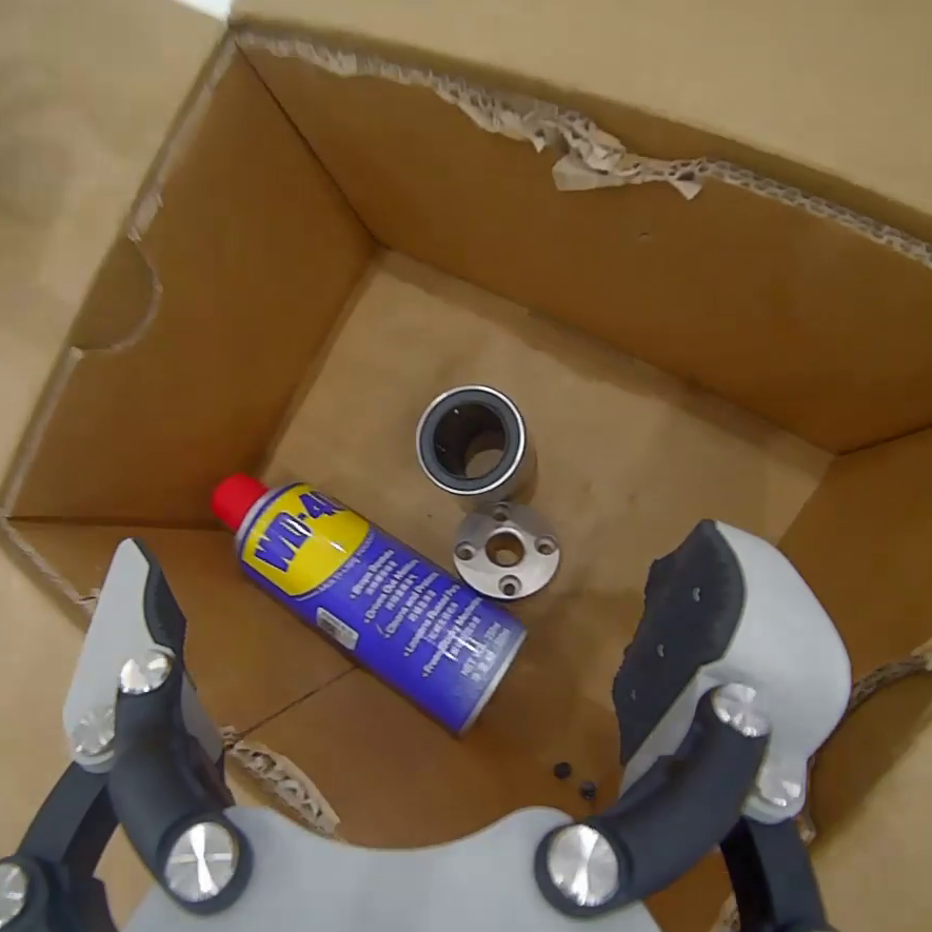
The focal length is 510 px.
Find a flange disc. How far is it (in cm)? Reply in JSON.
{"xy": [508, 555], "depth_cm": 27.5}
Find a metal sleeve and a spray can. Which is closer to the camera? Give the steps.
Metal sleeve: pixel (479, 455), depth ≈ 29.0 cm
Spray can: pixel (379, 599), depth ≈ 24.6 cm
Comparison: 24.6 < 29.0
Closer to the camera: spray can
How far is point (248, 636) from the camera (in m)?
0.236
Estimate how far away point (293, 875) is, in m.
0.056
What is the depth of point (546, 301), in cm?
26.7
